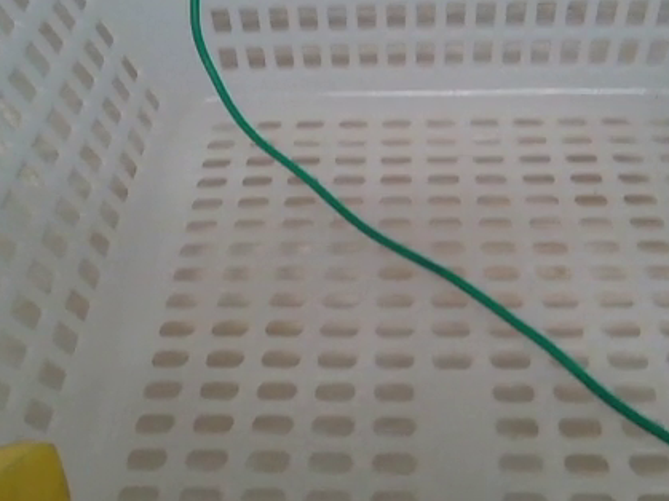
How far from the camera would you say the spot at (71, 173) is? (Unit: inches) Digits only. 8
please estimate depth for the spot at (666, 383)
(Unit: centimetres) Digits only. 17
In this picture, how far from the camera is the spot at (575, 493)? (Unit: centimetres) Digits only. 16
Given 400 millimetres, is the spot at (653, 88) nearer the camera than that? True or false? true
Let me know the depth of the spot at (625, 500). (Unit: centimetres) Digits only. 15
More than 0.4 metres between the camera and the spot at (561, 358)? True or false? false
